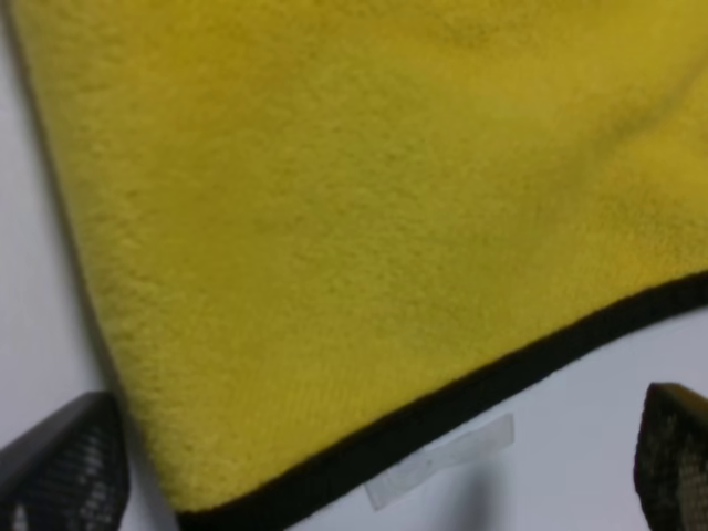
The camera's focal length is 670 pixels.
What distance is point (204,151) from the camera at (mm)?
Around 106 mm.
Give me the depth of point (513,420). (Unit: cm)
Around 16 cm.
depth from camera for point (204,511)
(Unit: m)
Around 0.11 m.
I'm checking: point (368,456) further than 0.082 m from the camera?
Yes.
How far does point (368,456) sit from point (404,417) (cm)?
Around 1 cm.
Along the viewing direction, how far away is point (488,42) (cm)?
Around 14 cm.
